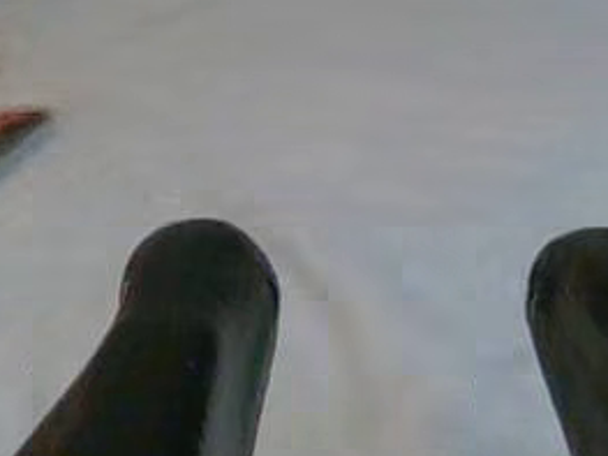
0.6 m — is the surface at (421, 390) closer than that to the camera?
Yep.
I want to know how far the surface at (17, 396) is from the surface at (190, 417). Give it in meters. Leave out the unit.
0.376
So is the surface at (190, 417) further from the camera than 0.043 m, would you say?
Yep.
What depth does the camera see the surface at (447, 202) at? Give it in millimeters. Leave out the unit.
475
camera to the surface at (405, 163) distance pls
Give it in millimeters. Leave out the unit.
520
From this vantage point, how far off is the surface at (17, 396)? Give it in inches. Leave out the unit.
16.5
